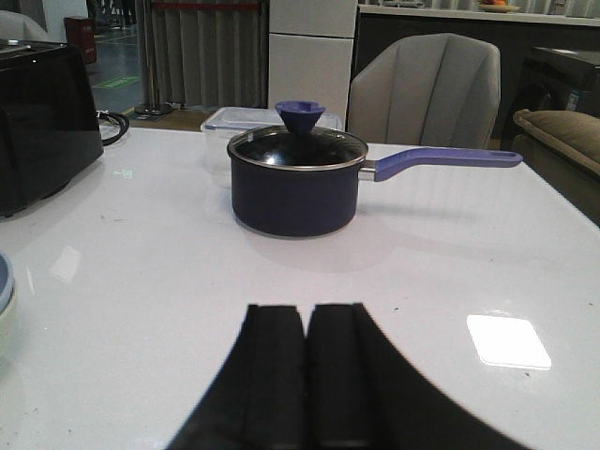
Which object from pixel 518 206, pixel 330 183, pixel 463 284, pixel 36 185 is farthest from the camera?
pixel 518 206

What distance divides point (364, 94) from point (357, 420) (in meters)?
1.61

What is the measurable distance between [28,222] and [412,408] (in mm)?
576

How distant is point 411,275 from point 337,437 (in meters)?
0.42

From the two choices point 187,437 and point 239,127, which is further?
point 239,127

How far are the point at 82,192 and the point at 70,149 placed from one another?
6.2cm

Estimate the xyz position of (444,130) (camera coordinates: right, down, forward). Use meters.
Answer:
(0.509, -0.287, 1.596)

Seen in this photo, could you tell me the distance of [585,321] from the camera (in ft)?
1.40

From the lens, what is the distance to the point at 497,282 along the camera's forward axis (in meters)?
0.48

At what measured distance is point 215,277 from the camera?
460 mm

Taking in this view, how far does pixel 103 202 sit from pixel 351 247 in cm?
32.7

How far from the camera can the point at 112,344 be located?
0.37 meters

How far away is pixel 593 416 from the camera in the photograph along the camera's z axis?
1.066 ft

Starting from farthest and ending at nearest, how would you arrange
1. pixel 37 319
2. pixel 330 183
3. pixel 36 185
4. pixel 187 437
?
pixel 36 185, pixel 330 183, pixel 37 319, pixel 187 437

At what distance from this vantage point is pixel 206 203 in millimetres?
617

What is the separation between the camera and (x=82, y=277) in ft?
1.48

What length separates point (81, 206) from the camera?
590 millimetres

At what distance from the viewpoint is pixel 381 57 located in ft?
5.33

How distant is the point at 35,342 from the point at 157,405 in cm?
12.5

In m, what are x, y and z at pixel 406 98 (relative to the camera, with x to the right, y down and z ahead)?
(0.391, -0.412, 1.658)

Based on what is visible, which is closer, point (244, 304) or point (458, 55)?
point (244, 304)

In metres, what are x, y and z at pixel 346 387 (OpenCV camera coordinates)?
(0.009, 0.032, 0.086)

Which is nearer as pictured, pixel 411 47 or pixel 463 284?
pixel 463 284
